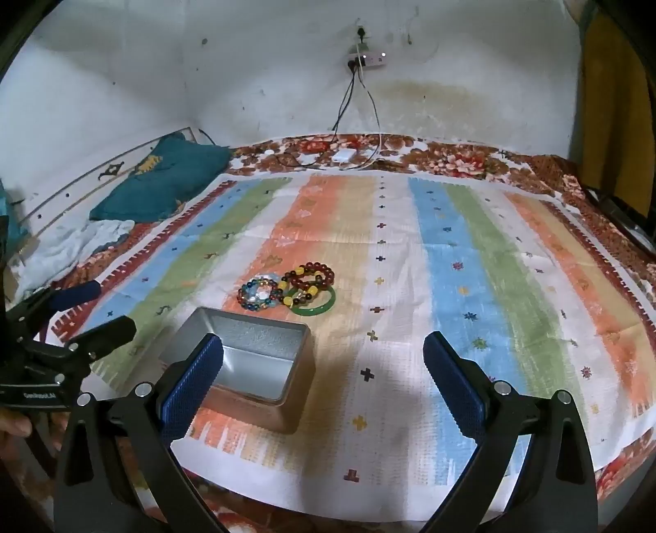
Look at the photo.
nearer the camera, the surface at column 324, row 458 or the surface at column 226, row 420: the surface at column 324, row 458
point-to-point distance the surface at column 458, row 381–the surface at column 337, row 222: 51 cm
camera depth of the surface at column 458, row 381: 8 cm
